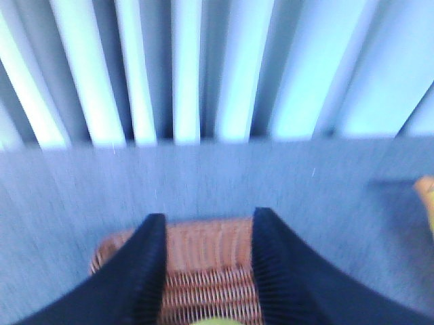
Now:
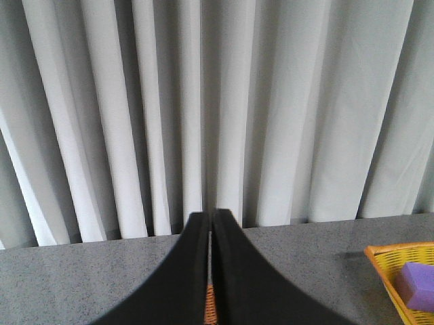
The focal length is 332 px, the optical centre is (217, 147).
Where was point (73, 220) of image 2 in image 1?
[23, 118]
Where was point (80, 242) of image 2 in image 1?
[37, 146]
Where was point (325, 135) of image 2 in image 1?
[391, 15]
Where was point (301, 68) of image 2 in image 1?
out of view
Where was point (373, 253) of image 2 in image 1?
[425, 190]
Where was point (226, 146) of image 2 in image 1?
[239, 24]
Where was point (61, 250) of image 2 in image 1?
[11, 159]
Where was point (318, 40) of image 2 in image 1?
out of view
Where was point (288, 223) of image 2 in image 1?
[309, 137]
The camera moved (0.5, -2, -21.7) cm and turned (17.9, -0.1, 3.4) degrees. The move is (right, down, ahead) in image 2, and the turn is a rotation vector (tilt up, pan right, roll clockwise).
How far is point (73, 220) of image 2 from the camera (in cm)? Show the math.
Same point in image 1: (23, 118)
Lens distortion: small
Corrected for the turn = (23, 118) rotated by (-17.9, 0.1, -3.4) degrees = (20, 235)
Shift in x = 20 - 73 = -53 px
Pixels from centre = 20 - 217 = -197 px
Depth = (focal length * move right - pixels from centre * move ahead) / shift = (332 * 0.5 - (-197) * (-21.7)) / (-53) = (166 - 4274.9) / (-53) = -4108.9 / (-53) = 77.5 cm
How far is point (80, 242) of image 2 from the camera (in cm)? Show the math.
Same point in image 1: (37, 146)
Lens distortion: small
Corrected for the turn = (37, 146) rotated by (-17.9, 0.1, -3.4) degrees = (31, 265)
Shift in x = 31 - 80 = -49 px
Pixels from centre = 31 - 217 = -186 px
Depth = (focal length * move right - pixels from centre * move ahead) / shift = (332 * 0.5 - (-186) * (-21.7)) / (-49) = (166 - 4036.2) / (-49) = -3870.2 / (-49) = 79.0 cm
